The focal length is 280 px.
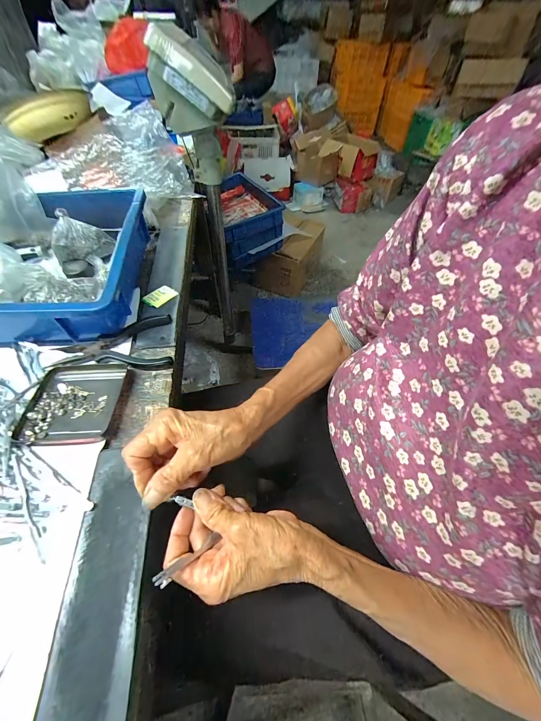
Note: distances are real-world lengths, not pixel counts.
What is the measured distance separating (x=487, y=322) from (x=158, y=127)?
0.730 metres

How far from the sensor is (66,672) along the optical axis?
18.3 cm

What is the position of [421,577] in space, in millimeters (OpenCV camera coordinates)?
(121, 174, 226)

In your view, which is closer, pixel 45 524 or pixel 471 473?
pixel 471 473

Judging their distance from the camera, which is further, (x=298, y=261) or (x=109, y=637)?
(x=298, y=261)

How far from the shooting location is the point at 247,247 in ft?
4.090

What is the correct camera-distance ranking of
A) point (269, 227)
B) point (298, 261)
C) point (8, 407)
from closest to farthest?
point (8, 407) → point (269, 227) → point (298, 261)

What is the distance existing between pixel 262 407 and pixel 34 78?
7.325ft

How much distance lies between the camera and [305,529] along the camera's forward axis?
8.75 inches

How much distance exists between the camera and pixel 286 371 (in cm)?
31.2

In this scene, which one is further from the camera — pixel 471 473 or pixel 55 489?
pixel 55 489

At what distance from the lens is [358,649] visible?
11.52 inches

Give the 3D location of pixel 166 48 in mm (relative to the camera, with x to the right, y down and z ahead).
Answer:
(-189, -567, 511)

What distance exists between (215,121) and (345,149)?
198.4 cm

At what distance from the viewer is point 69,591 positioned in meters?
0.209

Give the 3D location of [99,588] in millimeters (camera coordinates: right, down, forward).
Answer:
(-127, 170, 209)

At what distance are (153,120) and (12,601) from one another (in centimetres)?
78.0

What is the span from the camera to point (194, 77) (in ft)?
1.717

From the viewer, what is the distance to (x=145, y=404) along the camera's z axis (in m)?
0.326

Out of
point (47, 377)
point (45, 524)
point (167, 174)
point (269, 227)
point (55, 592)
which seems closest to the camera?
point (55, 592)

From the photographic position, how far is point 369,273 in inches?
12.12

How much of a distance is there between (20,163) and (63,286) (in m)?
0.592

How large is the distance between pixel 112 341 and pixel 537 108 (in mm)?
436
